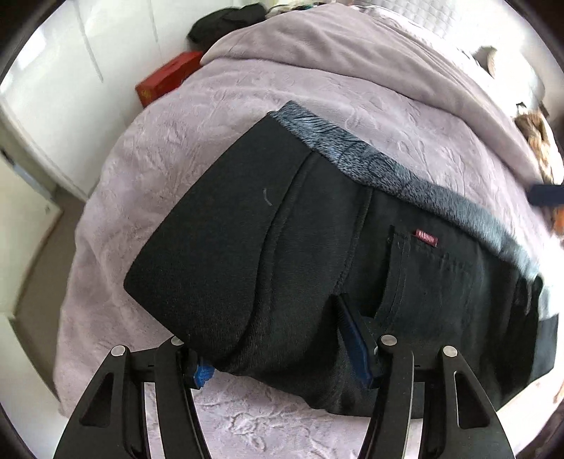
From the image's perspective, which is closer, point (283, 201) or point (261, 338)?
point (261, 338)

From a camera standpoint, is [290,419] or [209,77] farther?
[209,77]

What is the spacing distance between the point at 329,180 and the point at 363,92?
6.21 inches

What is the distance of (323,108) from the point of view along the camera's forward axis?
0.17 m

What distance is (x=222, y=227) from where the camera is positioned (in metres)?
0.09

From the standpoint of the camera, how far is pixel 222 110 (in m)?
0.16

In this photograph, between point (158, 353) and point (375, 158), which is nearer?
point (158, 353)

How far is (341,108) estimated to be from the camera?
6.89 inches

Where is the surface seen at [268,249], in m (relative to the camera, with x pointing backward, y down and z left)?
(-0.101, 0.005, 0.007)

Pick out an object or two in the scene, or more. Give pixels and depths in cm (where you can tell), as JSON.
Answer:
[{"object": "lilac bedspread", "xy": [246, 105], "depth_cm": 16.1}, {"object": "folded-back lilac blanket", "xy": [352, 46]}, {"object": "red box", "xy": [165, 77], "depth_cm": 63.2}]

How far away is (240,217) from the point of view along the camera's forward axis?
0.10m

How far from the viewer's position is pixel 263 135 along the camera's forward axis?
0.414 ft

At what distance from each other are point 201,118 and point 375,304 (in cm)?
18.8

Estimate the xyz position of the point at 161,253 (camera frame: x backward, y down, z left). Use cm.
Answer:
(-7.7, 0.6, 4.8)

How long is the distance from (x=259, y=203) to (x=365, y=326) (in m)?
0.07

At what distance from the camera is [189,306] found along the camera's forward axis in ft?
0.24

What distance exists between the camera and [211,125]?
149 mm

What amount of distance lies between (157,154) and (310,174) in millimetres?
119
